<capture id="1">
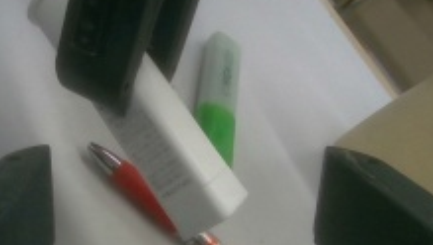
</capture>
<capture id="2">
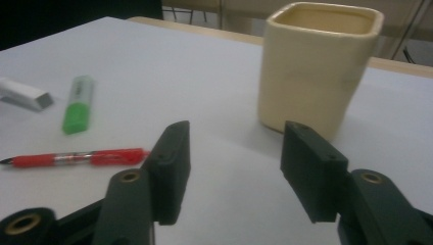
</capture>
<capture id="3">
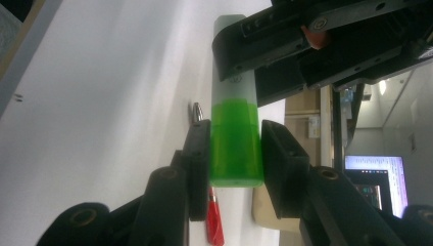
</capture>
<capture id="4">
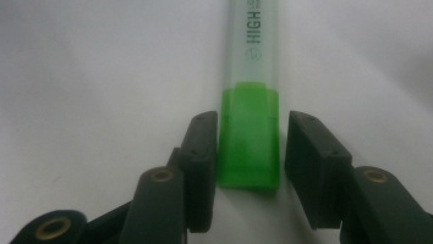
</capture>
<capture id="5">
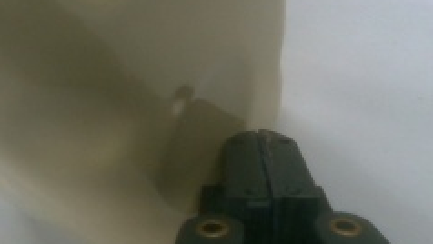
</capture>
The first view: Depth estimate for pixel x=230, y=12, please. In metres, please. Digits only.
0.370
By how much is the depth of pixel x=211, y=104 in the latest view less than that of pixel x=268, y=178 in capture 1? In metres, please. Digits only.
0.175
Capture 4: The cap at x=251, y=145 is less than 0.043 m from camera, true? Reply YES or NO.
NO
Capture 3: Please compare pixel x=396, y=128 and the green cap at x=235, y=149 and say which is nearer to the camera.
green cap at x=235, y=149
